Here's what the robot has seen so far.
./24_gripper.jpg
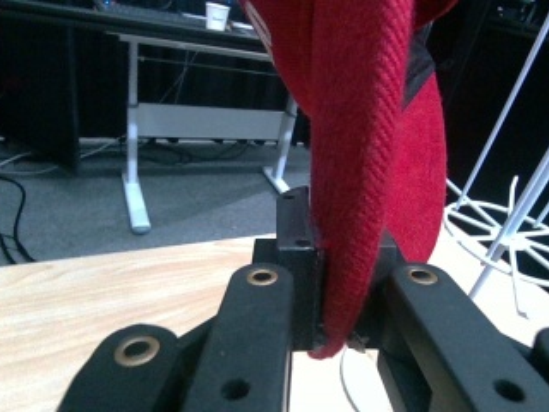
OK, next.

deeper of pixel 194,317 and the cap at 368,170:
pixel 194,317
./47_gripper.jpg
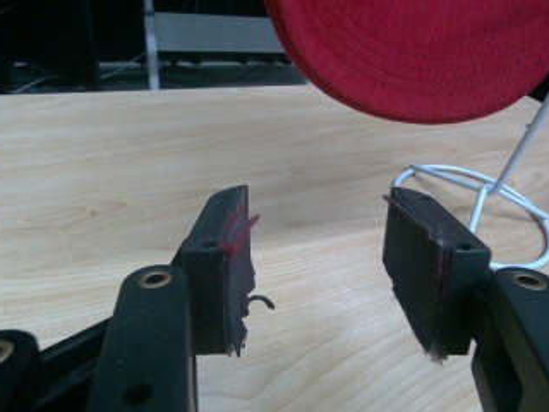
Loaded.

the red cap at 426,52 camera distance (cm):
15.6
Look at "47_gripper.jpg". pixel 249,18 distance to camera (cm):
156.0
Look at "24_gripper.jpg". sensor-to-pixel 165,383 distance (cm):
5.3
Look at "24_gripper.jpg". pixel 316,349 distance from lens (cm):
8.9
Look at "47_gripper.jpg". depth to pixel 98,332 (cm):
6.9
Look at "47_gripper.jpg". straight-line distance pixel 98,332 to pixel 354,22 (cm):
13.2
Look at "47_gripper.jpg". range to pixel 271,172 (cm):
32.6
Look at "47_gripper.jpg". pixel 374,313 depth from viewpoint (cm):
22.3
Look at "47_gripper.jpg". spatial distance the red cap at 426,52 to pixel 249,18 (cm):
158.7
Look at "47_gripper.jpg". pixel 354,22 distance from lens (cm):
14.0
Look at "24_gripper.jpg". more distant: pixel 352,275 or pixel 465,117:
pixel 465,117
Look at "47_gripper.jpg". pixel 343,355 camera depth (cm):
19.9
